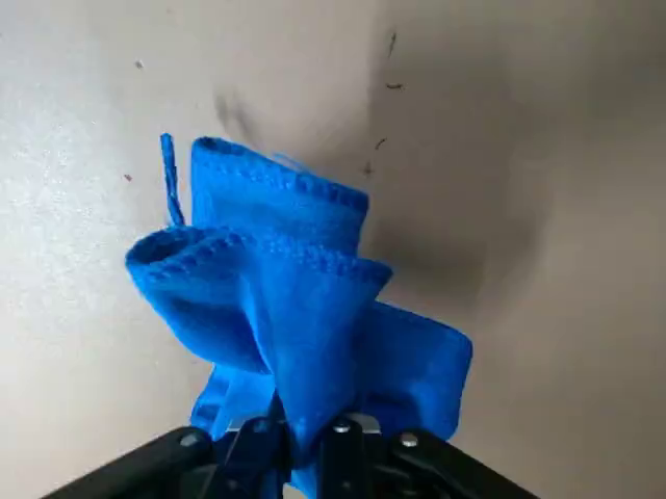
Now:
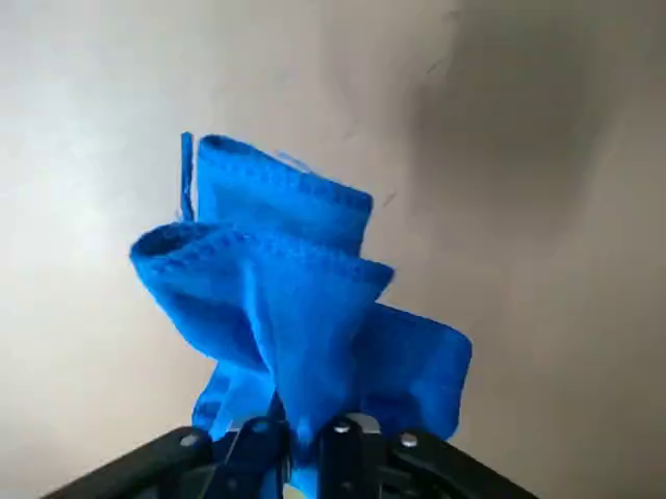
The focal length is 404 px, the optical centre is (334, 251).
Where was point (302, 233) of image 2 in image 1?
moved
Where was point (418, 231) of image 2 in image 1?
hidden
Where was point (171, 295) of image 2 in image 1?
on the gripper
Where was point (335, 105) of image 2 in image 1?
hidden
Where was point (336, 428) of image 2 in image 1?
on the gripper
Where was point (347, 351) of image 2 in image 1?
on the gripper
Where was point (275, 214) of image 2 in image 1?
moved
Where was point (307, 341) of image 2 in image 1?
moved
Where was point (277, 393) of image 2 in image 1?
on the gripper
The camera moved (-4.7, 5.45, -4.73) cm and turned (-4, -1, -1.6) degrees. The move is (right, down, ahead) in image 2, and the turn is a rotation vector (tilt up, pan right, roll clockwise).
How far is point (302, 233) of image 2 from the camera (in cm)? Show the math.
In image 1: it moved, so can't triangulate
Depth ≈ 11.5 cm
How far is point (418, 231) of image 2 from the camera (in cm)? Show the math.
In image 1: hidden, so can't triangulate
Depth ≈ 31.2 cm
